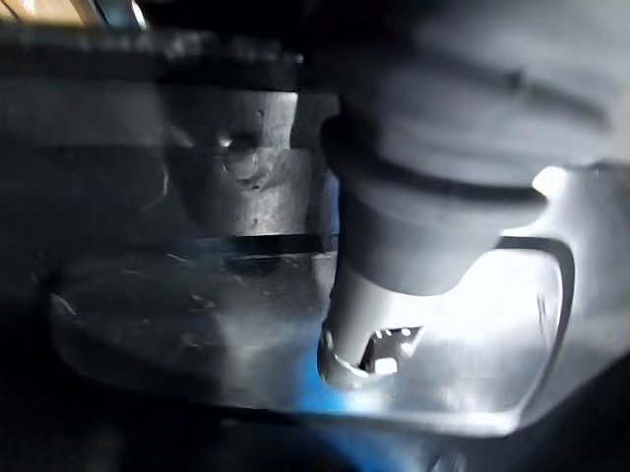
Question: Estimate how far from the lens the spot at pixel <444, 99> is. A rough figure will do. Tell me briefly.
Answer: Somewhere near 67 mm.

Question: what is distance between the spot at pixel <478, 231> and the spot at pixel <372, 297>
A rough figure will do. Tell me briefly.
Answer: Looks like 32 mm.

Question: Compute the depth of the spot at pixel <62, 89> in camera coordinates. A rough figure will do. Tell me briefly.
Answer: Depth: 149 mm.

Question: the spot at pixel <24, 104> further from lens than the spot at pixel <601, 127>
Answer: yep

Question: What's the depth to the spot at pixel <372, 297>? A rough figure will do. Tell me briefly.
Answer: 82 mm from the camera.

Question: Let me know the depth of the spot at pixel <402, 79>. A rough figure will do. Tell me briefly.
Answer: About 70 mm.

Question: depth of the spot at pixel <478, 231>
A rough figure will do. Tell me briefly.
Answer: About 63 mm from the camera.

